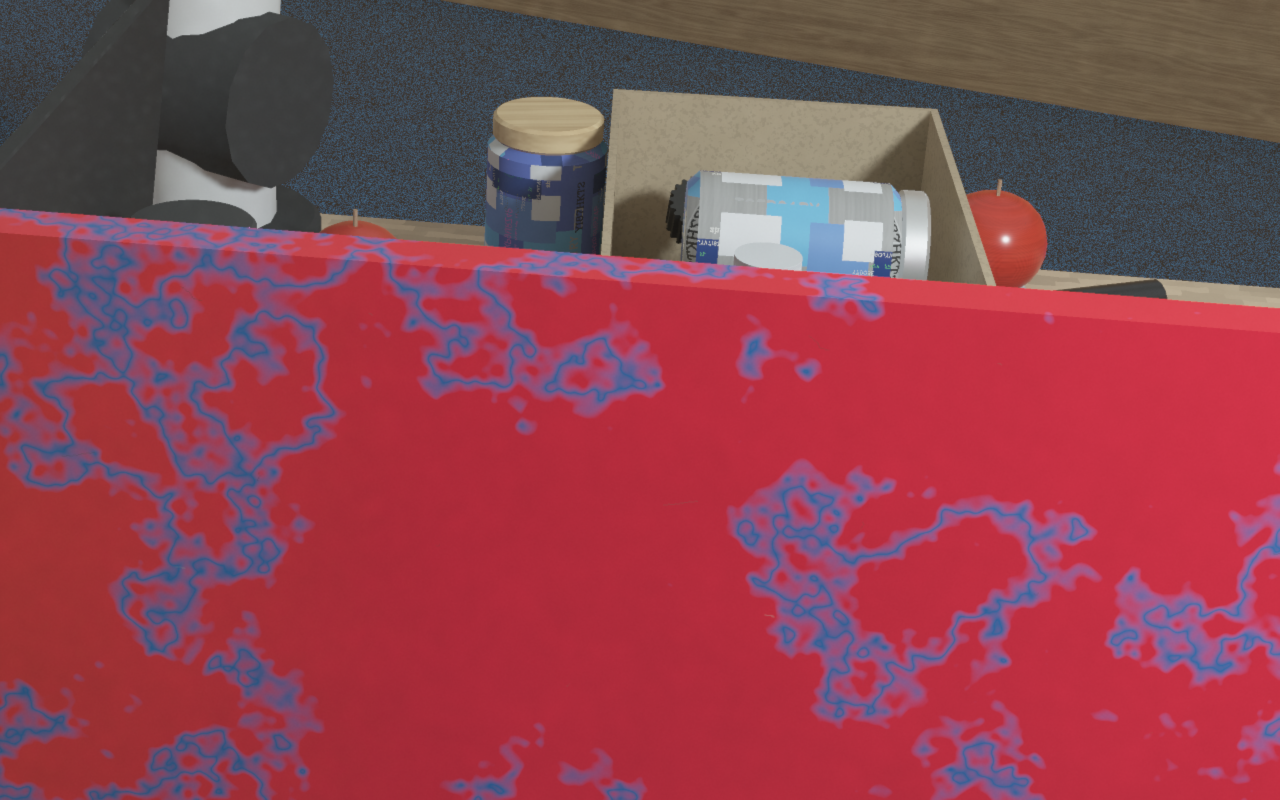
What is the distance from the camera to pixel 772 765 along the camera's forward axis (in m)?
0.769

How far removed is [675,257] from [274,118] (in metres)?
0.269

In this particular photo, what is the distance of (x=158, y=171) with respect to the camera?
52.03 inches

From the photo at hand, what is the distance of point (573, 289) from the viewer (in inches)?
27.32

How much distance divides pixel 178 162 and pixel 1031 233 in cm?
52.4

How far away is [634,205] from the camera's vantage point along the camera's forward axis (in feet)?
4.545

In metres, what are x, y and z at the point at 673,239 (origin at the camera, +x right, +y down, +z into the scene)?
(0.021, -0.102, 1.395)

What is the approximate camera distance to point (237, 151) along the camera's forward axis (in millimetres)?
1279

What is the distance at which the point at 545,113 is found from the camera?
1318 millimetres

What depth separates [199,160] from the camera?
1300mm

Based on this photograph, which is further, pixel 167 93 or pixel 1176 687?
pixel 167 93

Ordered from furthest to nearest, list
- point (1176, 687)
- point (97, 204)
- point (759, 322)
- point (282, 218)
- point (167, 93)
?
point (282, 218) > point (167, 93) > point (97, 204) > point (1176, 687) > point (759, 322)

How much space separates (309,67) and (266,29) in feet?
0.170

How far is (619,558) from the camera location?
736 mm

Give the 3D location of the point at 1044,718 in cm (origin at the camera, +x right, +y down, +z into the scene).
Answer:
(13.8, 10.9, 75.4)

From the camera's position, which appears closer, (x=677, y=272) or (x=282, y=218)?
(x=677, y=272)

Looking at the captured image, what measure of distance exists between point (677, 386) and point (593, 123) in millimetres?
623
